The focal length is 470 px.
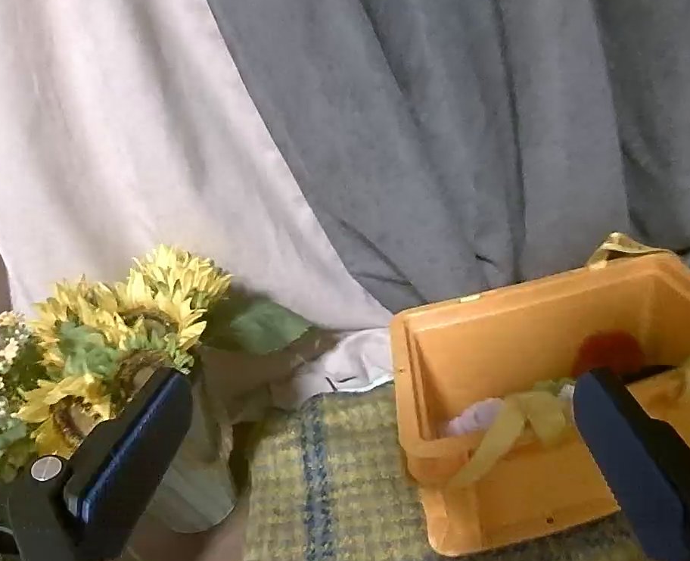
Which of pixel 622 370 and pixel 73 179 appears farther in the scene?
pixel 73 179

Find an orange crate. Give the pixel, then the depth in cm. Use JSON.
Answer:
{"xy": [540, 487], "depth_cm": 30.2}

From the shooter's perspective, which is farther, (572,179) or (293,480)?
(293,480)

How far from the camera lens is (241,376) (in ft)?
1.856

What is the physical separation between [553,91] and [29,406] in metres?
0.483

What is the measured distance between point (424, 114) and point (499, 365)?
0.832 ft

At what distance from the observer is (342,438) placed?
47.6cm

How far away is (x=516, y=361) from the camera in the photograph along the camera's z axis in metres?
0.441

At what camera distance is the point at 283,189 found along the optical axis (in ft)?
1.657

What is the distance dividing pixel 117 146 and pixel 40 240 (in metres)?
0.134

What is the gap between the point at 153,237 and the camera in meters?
0.455

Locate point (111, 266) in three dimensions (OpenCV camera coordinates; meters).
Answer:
(-0.250, -0.011, 0.454)

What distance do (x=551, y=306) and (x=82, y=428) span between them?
0.415 metres

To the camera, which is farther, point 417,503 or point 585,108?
point 417,503

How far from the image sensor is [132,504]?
7.8cm

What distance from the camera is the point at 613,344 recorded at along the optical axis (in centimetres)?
40.7

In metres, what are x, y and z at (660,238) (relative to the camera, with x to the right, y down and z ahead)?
(0.374, -0.042, 0.462)

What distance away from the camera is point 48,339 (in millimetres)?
297
